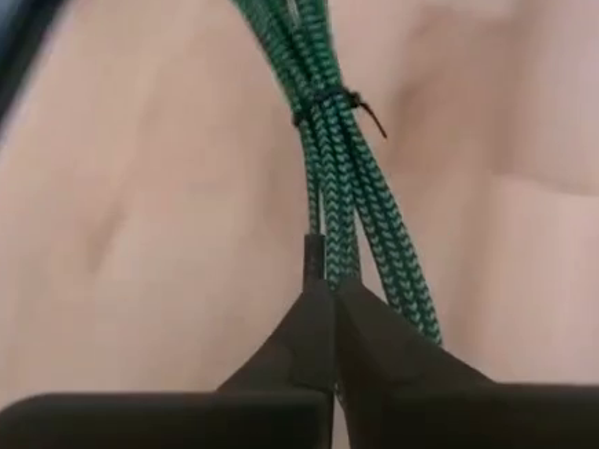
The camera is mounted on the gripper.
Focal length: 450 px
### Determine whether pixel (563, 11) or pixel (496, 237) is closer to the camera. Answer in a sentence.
Of pixel (563, 11) and pixel (496, 237), the shallower in depth is pixel (496, 237).

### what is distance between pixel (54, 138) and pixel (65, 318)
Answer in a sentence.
The actual distance between pixel (54, 138) and pixel (65, 318) is close to 71 millimetres.

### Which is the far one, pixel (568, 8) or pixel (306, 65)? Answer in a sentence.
Seen from the camera, of pixel (568, 8) and pixel (306, 65) the further one is pixel (568, 8).

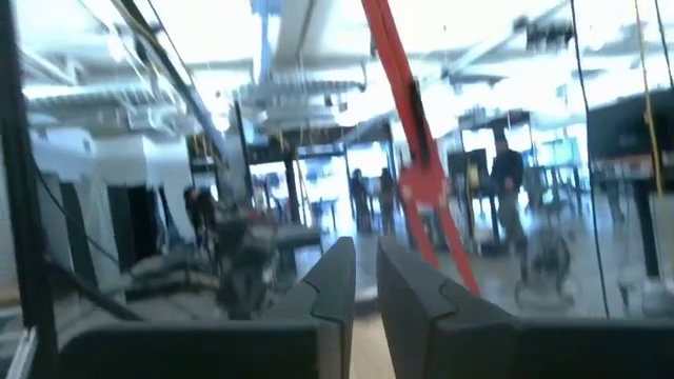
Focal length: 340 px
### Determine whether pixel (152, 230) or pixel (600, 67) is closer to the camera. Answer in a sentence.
Of pixel (152, 230) and pixel (600, 67), the shallower in depth is pixel (600, 67).

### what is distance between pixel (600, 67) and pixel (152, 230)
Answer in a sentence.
The actual distance between pixel (600, 67) and pixel (152, 230) is close to 5472 millimetres.

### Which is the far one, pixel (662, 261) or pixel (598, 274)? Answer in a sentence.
Seen from the camera, of pixel (662, 261) and pixel (598, 274) the further one is pixel (598, 274).

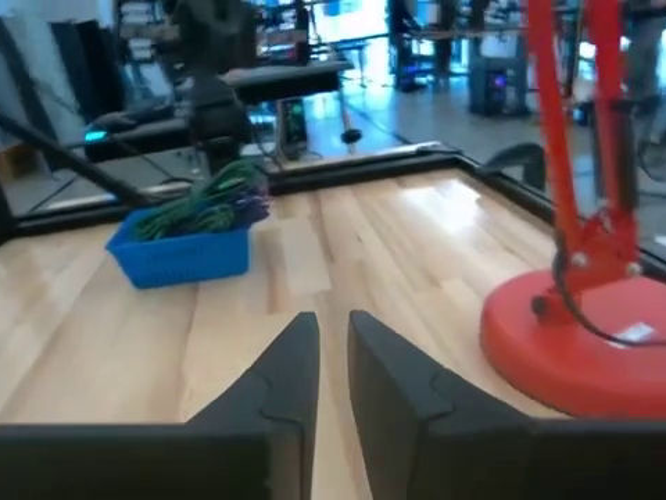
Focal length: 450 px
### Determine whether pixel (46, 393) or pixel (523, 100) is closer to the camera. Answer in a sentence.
Of pixel (46, 393) and pixel (523, 100), the shallower in depth is pixel (46, 393).

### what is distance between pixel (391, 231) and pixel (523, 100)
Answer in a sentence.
The actual distance between pixel (391, 231) and pixel (523, 100) is close to 5035 millimetres.

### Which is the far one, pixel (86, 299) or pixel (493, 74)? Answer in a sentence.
Seen from the camera, of pixel (86, 299) and pixel (493, 74) the further one is pixel (493, 74).

